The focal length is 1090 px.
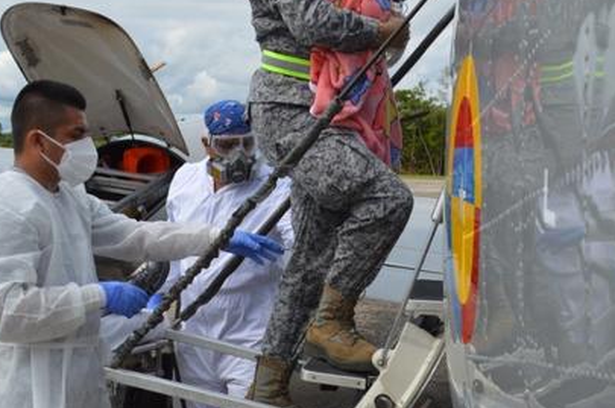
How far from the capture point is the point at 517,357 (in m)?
2.29

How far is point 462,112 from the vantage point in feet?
9.50

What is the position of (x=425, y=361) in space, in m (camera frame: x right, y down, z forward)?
(0.39, 0.52, 3.62)

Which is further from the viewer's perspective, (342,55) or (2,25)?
(2,25)

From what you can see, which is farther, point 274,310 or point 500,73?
point 274,310

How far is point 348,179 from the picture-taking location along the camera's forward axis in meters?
3.67

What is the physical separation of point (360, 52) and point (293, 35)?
232mm

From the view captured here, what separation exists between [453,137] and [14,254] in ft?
4.47

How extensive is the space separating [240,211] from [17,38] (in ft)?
9.37

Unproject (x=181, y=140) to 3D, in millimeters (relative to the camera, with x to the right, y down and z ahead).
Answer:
(-764, -390, 6693)

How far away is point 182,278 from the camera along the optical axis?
148 inches

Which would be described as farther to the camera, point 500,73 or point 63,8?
point 63,8

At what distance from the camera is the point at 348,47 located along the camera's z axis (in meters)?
3.60

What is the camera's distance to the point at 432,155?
3701 millimetres

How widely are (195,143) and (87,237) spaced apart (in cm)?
300

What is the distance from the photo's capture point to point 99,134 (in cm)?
667

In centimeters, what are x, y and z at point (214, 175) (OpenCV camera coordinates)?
(-43, -14, 518)

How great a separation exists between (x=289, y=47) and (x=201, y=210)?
1.52 metres

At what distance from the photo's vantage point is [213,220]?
5.10m

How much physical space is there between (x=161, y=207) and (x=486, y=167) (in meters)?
4.15

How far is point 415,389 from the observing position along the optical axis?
11.7ft

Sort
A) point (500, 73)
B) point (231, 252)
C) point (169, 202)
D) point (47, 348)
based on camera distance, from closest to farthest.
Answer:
point (500, 73) < point (47, 348) < point (231, 252) < point (169, 202)

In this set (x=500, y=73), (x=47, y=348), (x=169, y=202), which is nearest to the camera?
(x=500, y=73)
